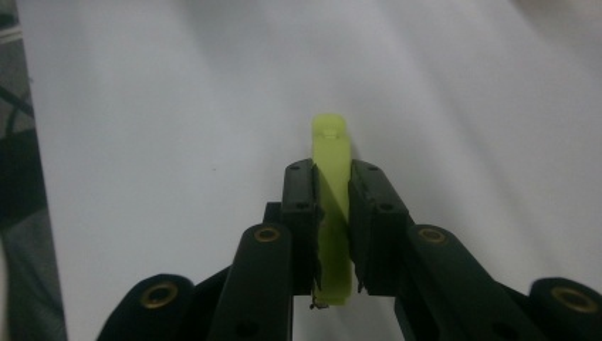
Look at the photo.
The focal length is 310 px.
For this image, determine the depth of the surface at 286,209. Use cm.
About 7.5 cm.
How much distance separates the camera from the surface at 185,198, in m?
About 0.132 m.
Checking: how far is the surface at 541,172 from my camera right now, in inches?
About 5.2 in.
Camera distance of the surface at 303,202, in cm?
About 7.8 cm.
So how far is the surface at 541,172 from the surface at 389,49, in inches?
About 3.5 in.
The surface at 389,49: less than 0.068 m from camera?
No.
